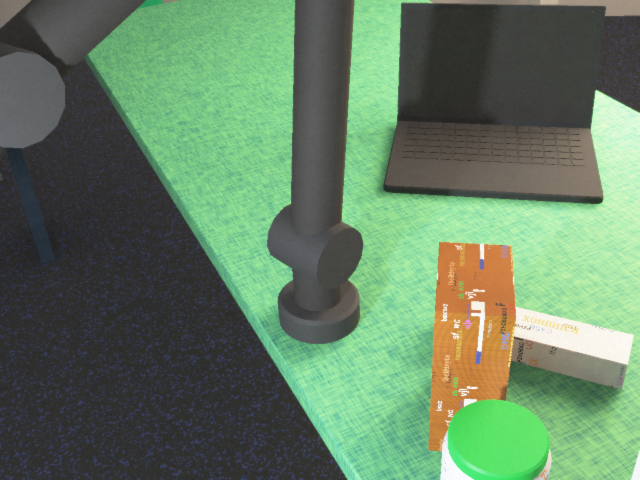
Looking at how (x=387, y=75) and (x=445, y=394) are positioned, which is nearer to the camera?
(x=445, y=394)

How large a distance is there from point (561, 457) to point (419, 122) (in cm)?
66.5

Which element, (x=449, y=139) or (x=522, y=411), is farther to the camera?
(x=449, y=139)

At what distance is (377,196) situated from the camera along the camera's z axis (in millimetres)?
1131

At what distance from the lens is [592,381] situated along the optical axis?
82.3cm

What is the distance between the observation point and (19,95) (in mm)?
569

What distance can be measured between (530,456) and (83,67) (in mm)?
3031

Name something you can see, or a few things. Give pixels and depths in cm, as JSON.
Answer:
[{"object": "laptop", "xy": [497, 102], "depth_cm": 124.9}]

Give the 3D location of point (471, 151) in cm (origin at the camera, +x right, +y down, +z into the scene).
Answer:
(22.8, -13.3, 119.5)

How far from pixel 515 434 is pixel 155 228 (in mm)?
1793

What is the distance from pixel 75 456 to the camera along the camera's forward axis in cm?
163.6

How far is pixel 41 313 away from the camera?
6.604 ft

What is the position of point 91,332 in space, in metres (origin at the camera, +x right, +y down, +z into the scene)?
(-0.559, 0.226, 1.945)

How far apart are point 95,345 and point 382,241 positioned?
109.3cm

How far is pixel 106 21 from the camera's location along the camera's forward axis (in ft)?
1.949

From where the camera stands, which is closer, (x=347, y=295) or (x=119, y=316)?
(x=347, y=295)

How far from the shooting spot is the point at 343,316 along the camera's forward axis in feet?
2.875

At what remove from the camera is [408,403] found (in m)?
0.813
